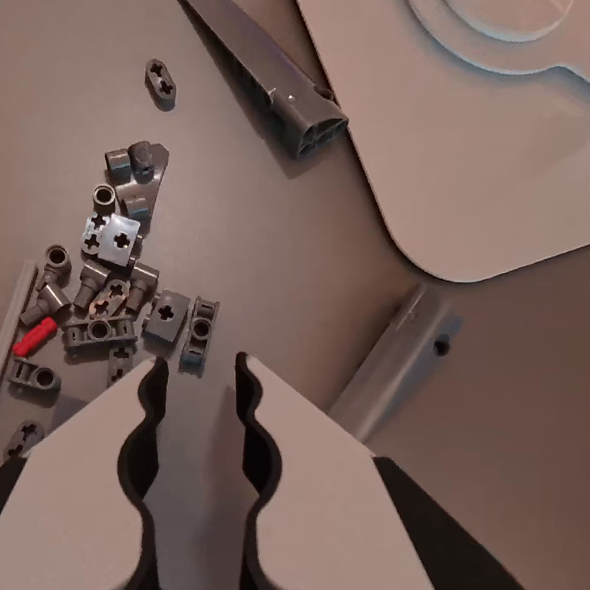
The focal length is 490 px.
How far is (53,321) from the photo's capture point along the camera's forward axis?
14.5cm

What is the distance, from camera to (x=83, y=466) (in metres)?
0.080

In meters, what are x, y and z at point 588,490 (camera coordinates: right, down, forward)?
(0.107, 0.076, 0.193)

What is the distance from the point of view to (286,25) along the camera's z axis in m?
0.219

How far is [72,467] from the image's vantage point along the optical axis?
79 millimetres

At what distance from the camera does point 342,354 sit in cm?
18.0

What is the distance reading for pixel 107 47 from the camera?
0.189 meters

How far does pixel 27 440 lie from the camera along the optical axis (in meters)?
0.130

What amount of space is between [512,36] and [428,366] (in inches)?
5.41

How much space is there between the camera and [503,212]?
8.61 inches

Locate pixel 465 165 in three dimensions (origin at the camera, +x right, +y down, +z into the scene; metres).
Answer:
(0.061, -0.044, 0.220)

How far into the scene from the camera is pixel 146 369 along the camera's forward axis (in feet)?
0.381

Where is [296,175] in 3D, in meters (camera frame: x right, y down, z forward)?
(-0.002, -0.040, 0.198)
